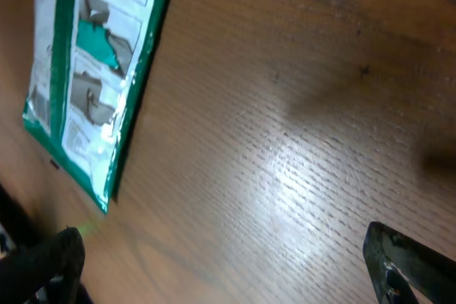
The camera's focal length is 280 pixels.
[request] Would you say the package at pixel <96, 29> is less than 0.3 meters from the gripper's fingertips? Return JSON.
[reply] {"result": true}
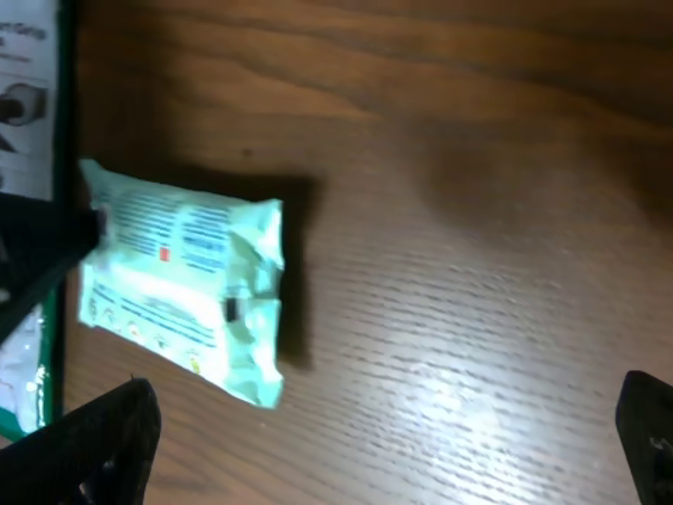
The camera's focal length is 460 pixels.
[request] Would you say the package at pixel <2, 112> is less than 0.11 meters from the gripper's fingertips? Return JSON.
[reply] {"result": false}
